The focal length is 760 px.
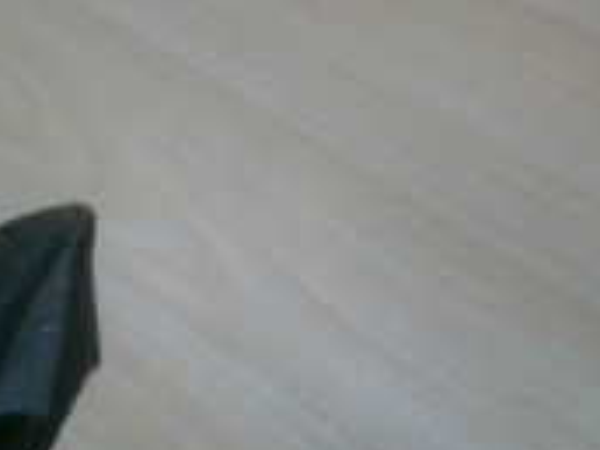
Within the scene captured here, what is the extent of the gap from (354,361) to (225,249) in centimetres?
4.3

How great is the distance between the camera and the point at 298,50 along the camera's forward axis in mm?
224

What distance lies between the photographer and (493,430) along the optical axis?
150mm

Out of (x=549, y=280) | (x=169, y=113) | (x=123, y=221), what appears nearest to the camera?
(x=549, y=280)

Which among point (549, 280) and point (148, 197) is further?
point (148, 197)

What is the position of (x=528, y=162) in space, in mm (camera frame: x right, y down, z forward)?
(57, -16, 189)

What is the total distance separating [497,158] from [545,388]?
62 millimetres

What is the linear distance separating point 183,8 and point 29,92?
0.180ft

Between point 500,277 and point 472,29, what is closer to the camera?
point 500,277

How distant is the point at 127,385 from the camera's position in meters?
0.164

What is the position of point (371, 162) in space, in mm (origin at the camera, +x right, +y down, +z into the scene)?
(18, -16, 195)

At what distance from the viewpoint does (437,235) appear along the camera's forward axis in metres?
0.179

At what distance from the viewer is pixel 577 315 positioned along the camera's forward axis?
0.163 metres

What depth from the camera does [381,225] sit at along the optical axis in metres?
0.183

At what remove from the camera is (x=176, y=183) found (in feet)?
0.648

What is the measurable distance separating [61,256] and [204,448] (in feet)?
0.261

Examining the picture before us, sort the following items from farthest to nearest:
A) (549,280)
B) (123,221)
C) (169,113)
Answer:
(169,113) → (123,221) → (549,280)

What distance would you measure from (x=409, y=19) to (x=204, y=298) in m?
0.110

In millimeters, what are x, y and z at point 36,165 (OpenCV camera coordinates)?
(-71, -16, 206)

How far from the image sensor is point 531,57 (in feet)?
0.695

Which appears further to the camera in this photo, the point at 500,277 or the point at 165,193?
the point at 165,193

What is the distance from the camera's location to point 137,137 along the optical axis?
209 mm

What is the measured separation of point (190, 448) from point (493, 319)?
69 mm
